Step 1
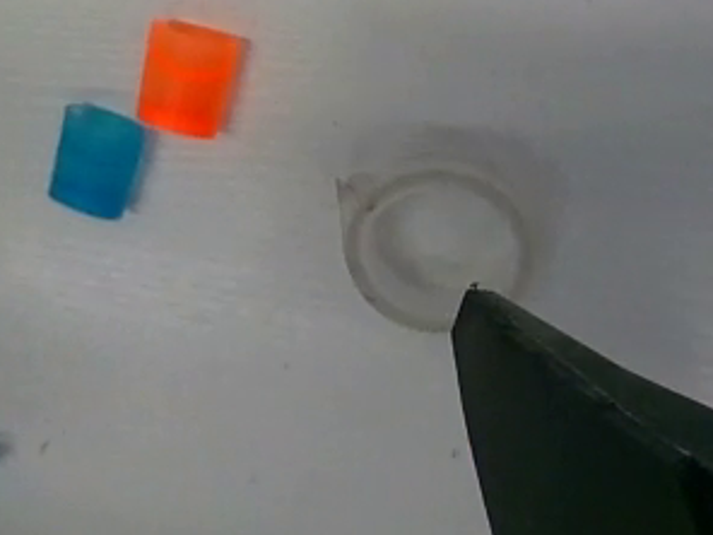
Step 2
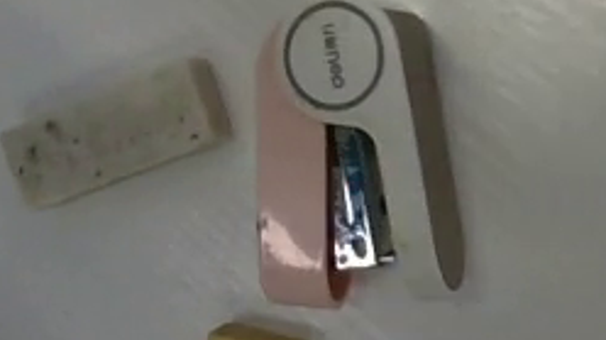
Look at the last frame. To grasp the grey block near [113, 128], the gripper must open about 2 centimetres.
